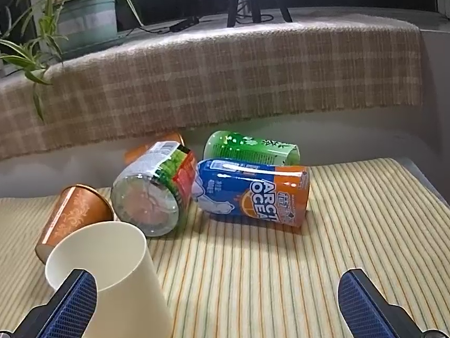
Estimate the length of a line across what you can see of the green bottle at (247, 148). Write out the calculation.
Physical span ~ 11.9 cm
Opposite edges: (206, 144), (299, 153)
Apparent span = sqrt((299 - 206)**2 + (153 - 144)**2) = 93 px
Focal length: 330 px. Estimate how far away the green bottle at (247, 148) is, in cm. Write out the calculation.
Depth = focal length * physical span / apparent span = 330 * 11.9 / 93 = 42.2 cm
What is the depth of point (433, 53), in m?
0.397
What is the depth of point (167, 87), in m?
0.438
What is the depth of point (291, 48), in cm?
41.0
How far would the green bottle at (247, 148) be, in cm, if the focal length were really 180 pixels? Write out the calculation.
Depth = focal length * physical span / apparent span = 180 * 11.9 / 93 = 23.0 cm
